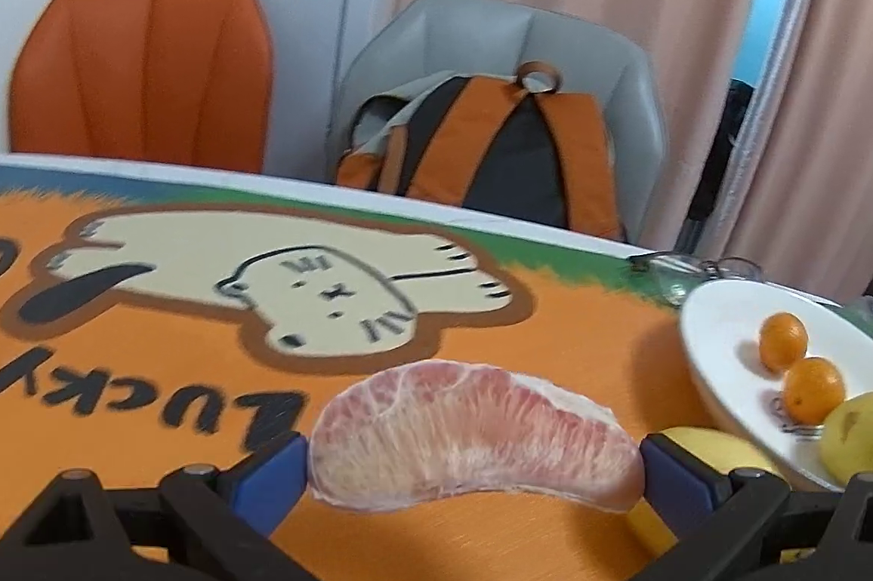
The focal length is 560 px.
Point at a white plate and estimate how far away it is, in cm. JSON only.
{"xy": [722, 318], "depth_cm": 35.2}
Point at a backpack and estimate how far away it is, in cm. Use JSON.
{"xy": [520, 149], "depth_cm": 68.6}
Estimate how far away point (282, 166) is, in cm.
100.6
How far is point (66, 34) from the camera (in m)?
0.672
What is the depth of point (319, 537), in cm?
20.1
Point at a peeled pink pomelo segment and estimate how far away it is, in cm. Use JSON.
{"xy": [424, 431], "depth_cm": 13.7}
